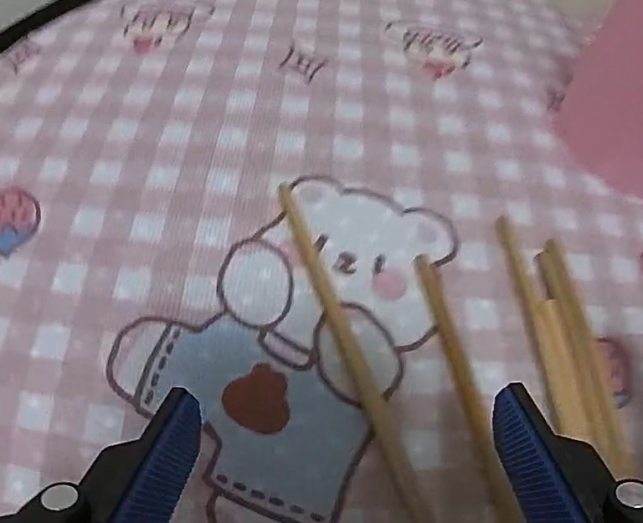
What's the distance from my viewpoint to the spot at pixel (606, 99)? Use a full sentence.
Relative to the camera, the spot at pixel (606, 99) sits at a depth of 7.9 inches.
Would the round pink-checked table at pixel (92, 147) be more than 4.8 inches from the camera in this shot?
yes
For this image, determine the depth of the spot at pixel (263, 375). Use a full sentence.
In this image, the depth of the spot at pixel (263, 375) is roughly 6.0 inches.
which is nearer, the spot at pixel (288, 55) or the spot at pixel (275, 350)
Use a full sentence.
Between the spot at pixel (288, 55) and the spot at pixel (275, 350), the one that comes first in depth is the spot at pixel (275, 350).
